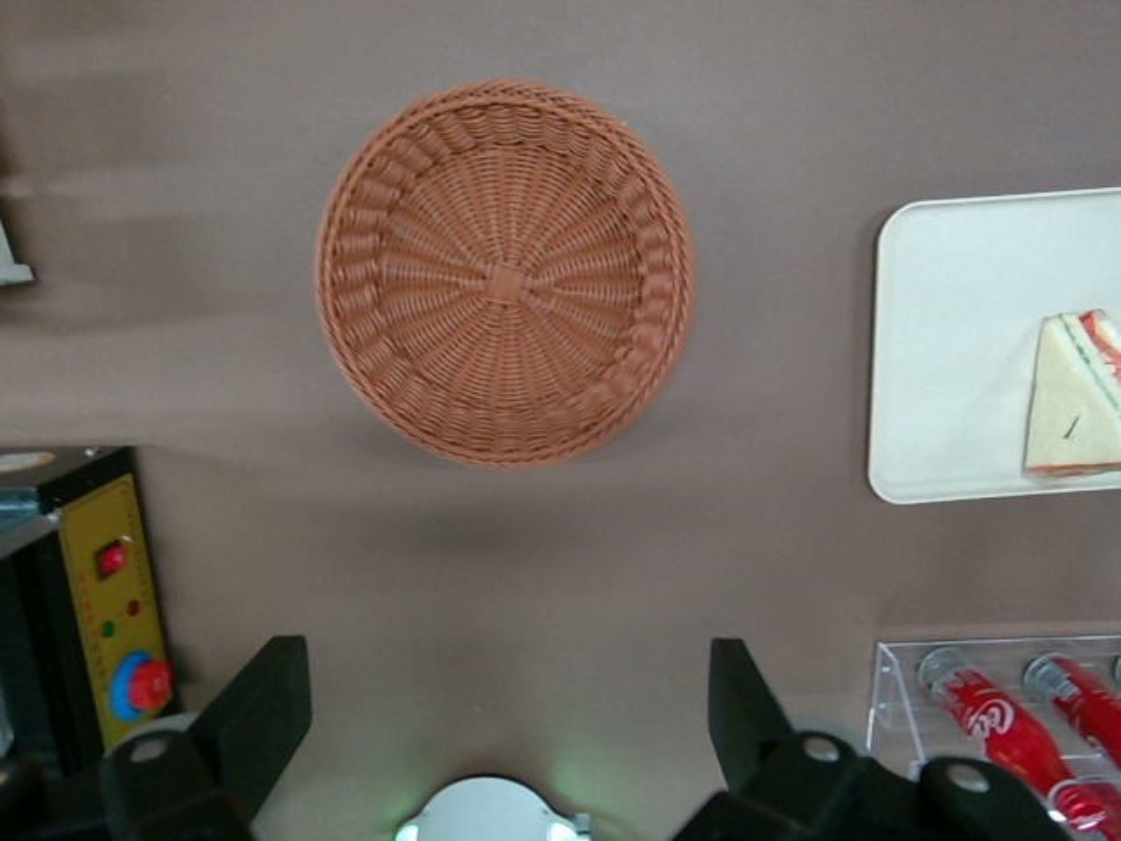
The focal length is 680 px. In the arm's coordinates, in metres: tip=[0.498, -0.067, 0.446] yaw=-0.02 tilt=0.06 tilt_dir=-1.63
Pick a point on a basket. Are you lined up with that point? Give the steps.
Basket: pixel (503, 284)
Going straight down, the gripper lands at: (549, 380)
Gap right in the image ~ -0.038 m
Gap up in the image ~ 0.080 m
Image right, in the arm's axes = (cos(yaw), sin(yaw)) = (cos(-0.02), sin(-0.02)) = (1.000, -0.020)
Image up, in the arm's axes = (-sin(yaw), cos(yaw)) = (0.020, 1.000)
Move = gap right * image right + gap up * image up = -0.038 * (1.000, -0.020) + 0.080 * (0.020, 1.000) = (-0.036, 0.081) m
New position = tip + move = (0.498, -0.067) + (-0.036, 0.081) = (0.462, 0.014) m
Distance to move = sqrt((-0.036)**2 + 0.081**2) = 0.089 m
Lined up (within 0.02 m)? 0.089 >= 0.02, so no
